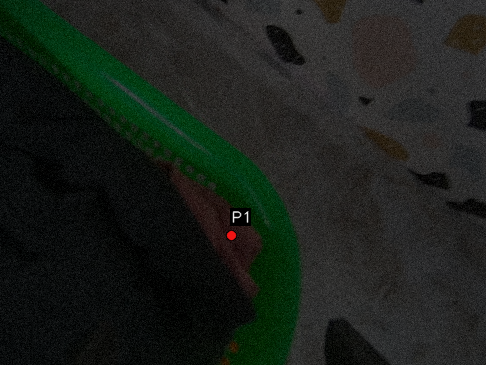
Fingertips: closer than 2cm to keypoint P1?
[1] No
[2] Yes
1
